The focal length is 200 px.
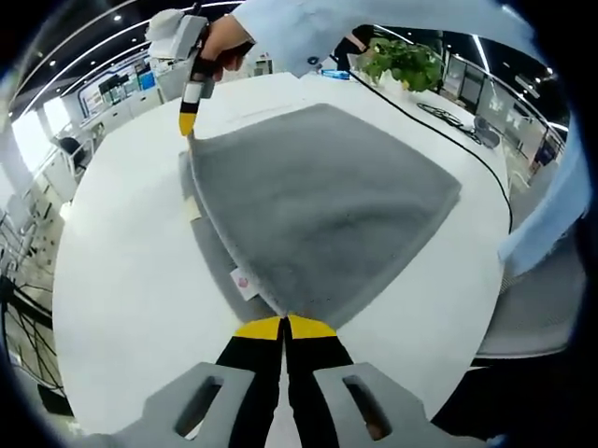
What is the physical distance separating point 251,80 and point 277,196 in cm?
85.0

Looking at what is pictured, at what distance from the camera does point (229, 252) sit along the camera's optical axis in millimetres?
172

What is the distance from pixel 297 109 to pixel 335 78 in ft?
2.00

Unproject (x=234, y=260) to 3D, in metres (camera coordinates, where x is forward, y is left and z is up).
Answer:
(0.167, 0.050, -0.029)

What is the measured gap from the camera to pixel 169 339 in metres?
0.12

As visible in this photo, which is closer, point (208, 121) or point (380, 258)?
point (380, 258)

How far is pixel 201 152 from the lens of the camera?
278 mm

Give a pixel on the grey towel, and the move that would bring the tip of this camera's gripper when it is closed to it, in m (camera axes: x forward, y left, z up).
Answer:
[327,205], offset (0.079, -0.039, 0.073)

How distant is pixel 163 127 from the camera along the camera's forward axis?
41.8 cm

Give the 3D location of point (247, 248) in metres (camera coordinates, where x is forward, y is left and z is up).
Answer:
(0.173, 0.040, -0.019)

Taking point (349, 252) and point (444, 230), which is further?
point (444, 230)

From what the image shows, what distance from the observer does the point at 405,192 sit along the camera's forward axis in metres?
0.22

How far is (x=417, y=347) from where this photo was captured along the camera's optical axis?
11.9 cm

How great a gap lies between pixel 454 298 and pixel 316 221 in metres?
0.17

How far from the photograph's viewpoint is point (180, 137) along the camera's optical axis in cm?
35.1

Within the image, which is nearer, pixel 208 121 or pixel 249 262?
pixel 249 262

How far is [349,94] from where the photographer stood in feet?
1.79

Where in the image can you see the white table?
[121,280]

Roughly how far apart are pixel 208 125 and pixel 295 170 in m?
0.28
